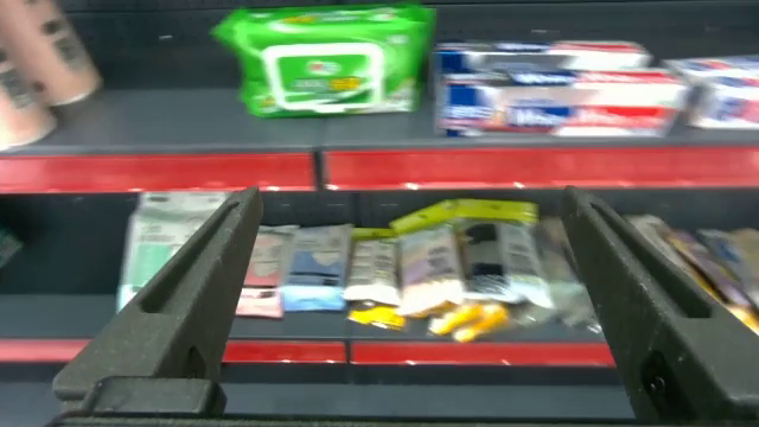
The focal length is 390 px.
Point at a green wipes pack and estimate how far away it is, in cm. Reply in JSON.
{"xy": [333, 58], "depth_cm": 39.2}
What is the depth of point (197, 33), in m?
0.60
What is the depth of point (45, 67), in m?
0.46
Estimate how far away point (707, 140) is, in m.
0.39
